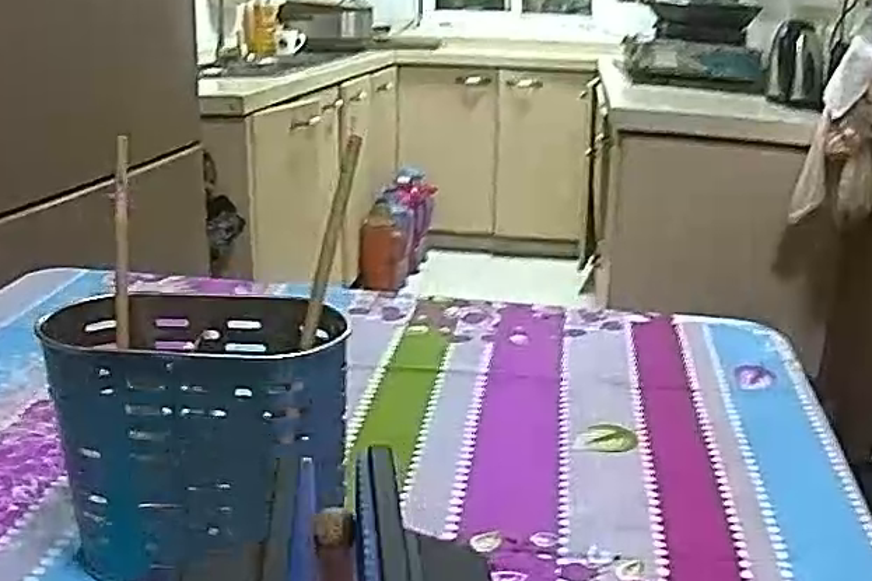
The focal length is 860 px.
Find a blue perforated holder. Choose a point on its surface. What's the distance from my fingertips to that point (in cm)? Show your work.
Where the fingertips would meet: at (342, 511), depth ≈ 12.9 cm
Blue perforated holder: at (171, 433), depth ≈ 39.5 cm
Forward = object depth − fingertip depth = 39.5 − 12.9 = 26.6 cm
Right of the fingertips ≈ -7.8 cm
Down from the fingertips ≈ 3.8 cm
Total distance = √(forward² + right² + down²) = √(26.6² + (-7.8)² + 3.8²) = 28.0 cm
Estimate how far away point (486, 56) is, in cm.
316.2
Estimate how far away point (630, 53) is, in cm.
233.0
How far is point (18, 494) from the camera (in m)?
0.513
